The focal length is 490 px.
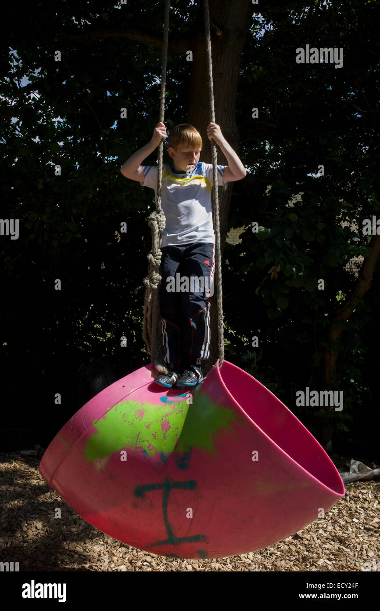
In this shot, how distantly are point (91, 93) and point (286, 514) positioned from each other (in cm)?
410

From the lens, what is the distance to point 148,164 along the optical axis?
4707 mm

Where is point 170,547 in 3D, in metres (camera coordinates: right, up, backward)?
(-0.09, -1.06, -2.16)

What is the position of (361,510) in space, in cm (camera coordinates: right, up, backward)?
(152, -182, -439)

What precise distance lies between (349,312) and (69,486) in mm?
3615

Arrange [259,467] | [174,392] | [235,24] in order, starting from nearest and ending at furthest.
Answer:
[259,467], [174,392], [235,24]

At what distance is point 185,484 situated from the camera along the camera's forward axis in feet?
6.59

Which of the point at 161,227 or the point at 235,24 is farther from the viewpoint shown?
the point at 235,24

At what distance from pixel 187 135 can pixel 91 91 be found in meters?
2.37

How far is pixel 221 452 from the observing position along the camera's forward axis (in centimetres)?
201

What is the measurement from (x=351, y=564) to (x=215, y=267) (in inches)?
96.0

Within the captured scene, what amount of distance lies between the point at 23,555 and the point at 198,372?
2.09 meters

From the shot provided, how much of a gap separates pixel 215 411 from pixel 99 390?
9.52 ft

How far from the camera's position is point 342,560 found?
365cm

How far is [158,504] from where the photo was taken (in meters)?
2.05

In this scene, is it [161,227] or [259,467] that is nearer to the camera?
[259,467]

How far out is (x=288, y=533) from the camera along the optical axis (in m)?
2.13

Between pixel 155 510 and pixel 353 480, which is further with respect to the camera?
pixel 353 480

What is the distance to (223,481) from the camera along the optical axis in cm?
198

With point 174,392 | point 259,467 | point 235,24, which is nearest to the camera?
point 259,467

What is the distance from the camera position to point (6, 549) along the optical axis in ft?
12.0

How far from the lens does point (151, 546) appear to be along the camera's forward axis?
2201 millimetres

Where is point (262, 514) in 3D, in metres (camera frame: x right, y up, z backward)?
(0.29, -0.85, -2.00)
